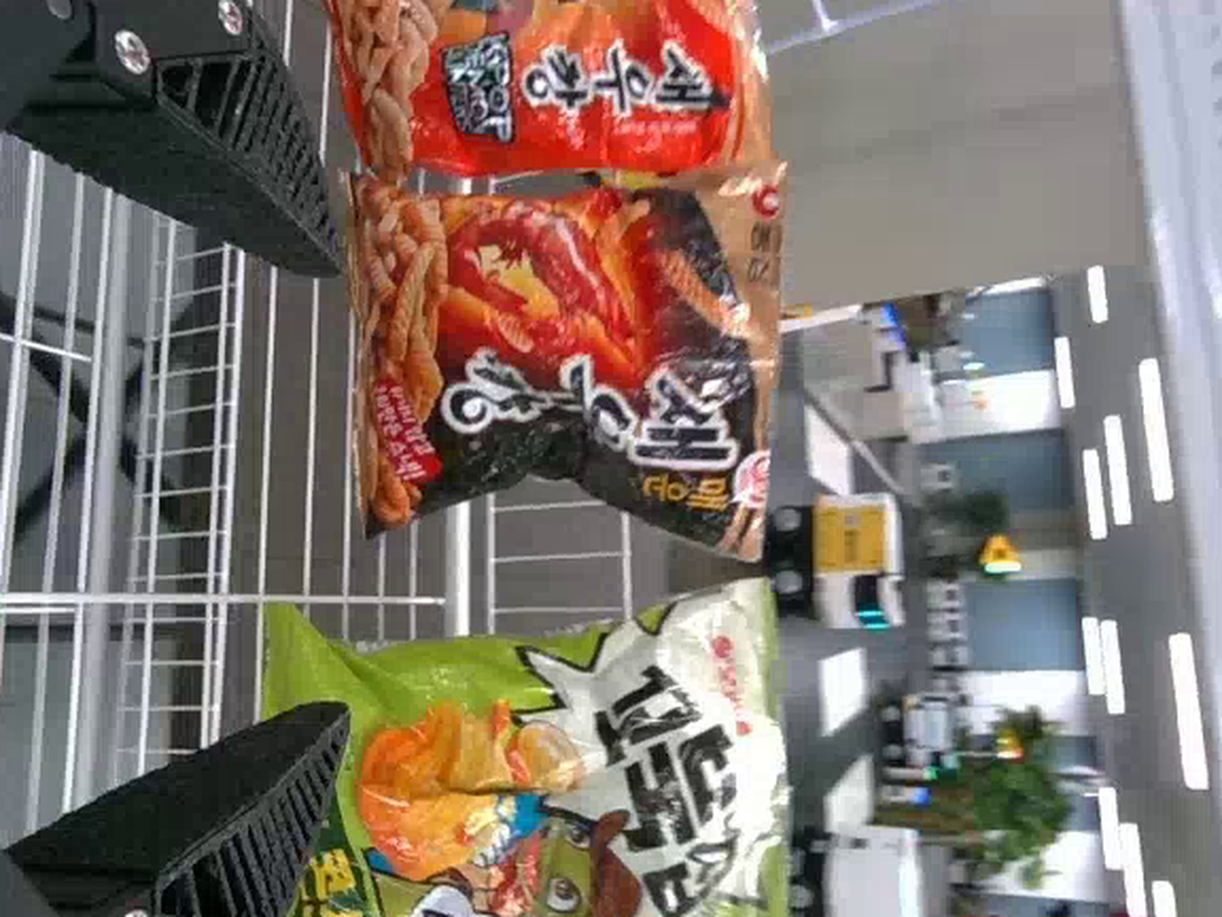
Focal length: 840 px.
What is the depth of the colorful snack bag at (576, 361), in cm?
37.1
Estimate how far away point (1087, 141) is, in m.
1.448
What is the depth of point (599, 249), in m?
0.350
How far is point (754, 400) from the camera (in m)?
0.361
